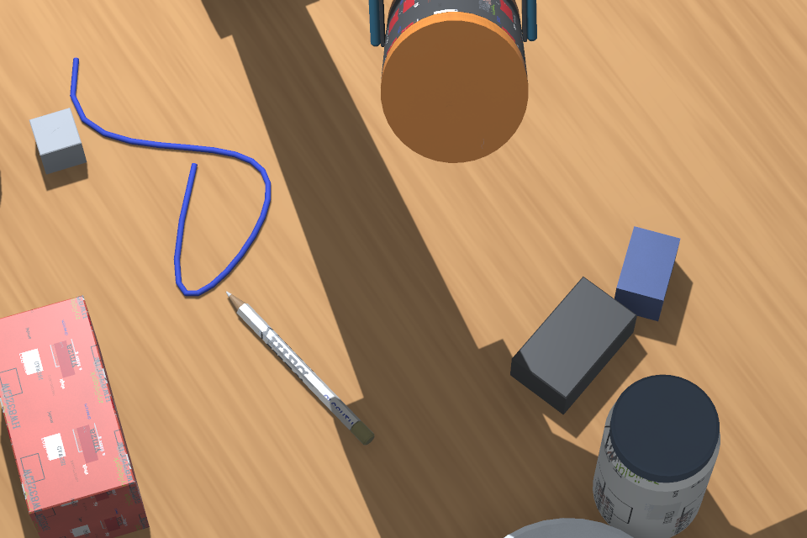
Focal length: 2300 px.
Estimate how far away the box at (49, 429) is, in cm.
128.5
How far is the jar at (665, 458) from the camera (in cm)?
125.1
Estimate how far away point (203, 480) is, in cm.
136.1
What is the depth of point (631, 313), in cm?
137.5
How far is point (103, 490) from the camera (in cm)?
127.6
